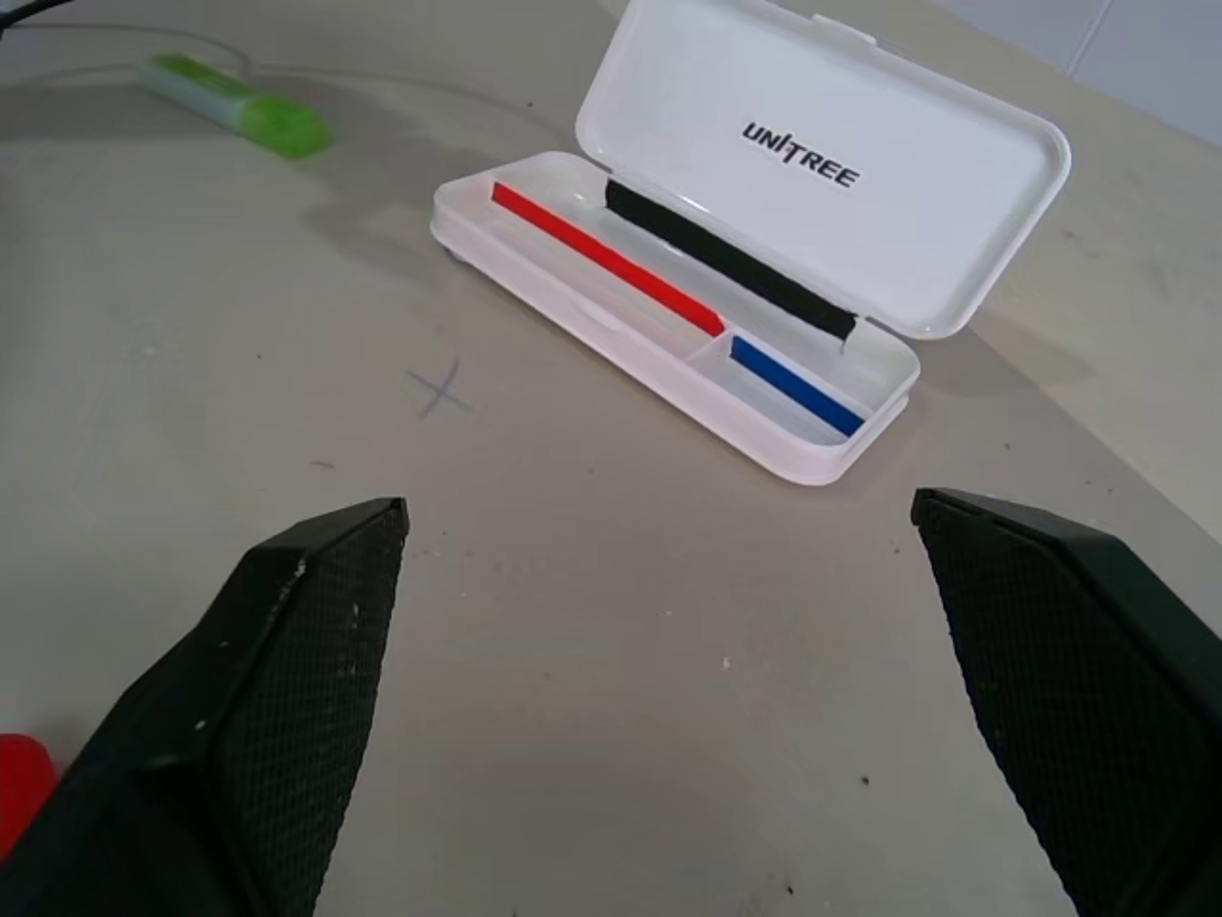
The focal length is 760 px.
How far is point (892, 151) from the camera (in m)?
0.27
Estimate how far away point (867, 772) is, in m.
0.16
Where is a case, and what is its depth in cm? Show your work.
Position in the image: (749, 268)
Opposite edges: (595, 81), (957, 329)
Size in pixels = sqrt((957 - 595)^2 + (329 - 81)^2) = 439 px
True size ≈ 17.7 cm
Distance from the camera = focal length * true size / size in pixels = 760 * 17.7 / 439 = 30.6 cm
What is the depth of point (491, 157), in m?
0.35
